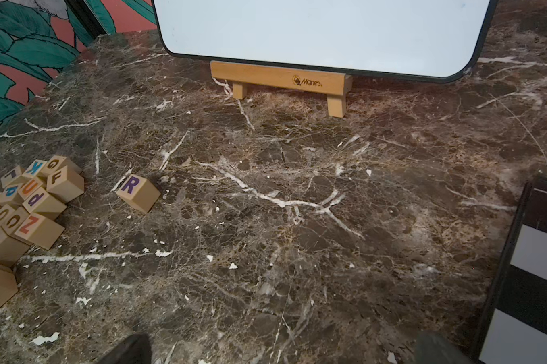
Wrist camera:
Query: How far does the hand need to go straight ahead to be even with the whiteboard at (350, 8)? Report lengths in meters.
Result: approximately 0.259 meters
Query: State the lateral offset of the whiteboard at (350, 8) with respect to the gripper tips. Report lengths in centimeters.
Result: right: 7.0 centimeters
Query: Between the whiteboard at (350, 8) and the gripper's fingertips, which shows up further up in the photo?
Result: the whiteboard at (350, 8)
